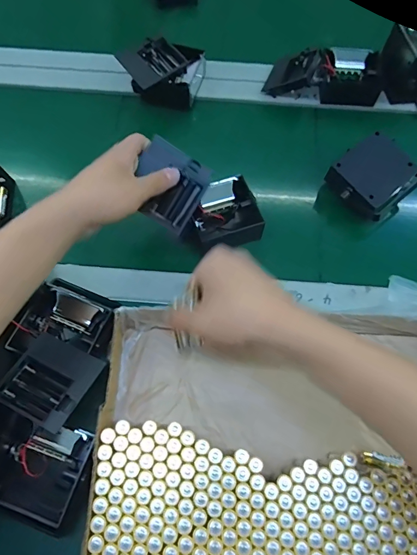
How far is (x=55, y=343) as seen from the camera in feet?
1.37

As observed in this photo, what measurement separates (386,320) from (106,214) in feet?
1.02

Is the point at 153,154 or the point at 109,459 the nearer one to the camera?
the point at 109,459

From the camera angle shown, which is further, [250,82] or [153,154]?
[250,82]

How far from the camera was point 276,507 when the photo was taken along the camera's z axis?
0.34 meters

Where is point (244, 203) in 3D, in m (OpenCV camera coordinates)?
(0.047, -0.097, 0.507)

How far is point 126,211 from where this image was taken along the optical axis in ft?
1.29

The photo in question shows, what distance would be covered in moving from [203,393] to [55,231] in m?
0.23

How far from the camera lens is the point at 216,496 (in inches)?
13.66

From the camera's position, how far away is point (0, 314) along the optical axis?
34.2cm

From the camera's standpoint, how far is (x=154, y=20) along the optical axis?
0.75 metres

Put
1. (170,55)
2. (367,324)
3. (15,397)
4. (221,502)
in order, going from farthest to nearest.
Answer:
(170,55) → (367,324) → (15,397) → (221,502)

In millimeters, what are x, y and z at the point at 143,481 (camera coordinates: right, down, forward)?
(-59, 183, 350)

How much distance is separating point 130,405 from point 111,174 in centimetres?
24.2

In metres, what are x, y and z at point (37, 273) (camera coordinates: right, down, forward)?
(-0.159, -0.004, 0.362)

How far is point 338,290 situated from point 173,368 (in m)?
0.22

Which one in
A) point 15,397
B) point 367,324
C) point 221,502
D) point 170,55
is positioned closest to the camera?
point 221,502

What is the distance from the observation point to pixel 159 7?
0.74 meters

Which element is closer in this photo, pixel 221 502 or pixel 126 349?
pixel 221 502

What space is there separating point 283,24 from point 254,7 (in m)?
0.07

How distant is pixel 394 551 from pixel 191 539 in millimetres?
174

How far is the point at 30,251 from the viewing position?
0.35 m

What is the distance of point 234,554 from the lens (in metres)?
0.33
